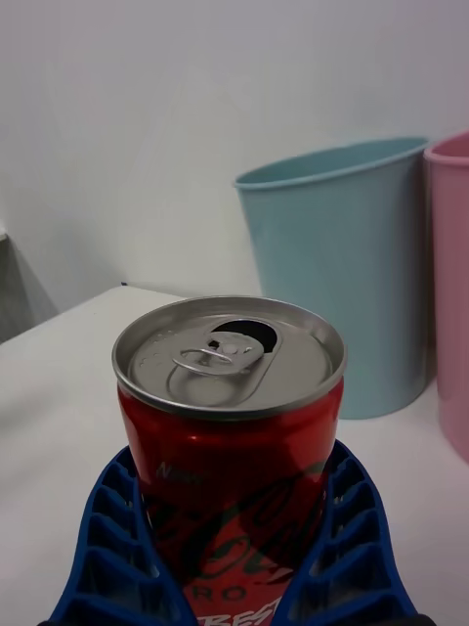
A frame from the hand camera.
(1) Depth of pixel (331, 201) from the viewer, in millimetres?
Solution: about 259 mm
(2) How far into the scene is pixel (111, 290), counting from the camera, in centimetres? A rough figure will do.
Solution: about 87 cm
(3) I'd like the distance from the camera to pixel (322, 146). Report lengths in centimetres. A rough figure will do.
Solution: about 41 cm
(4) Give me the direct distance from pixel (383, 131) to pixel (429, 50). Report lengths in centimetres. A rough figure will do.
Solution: about 7 cm
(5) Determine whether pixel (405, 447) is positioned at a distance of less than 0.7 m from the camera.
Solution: yes
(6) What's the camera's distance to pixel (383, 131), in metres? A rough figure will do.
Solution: about 0.36 m
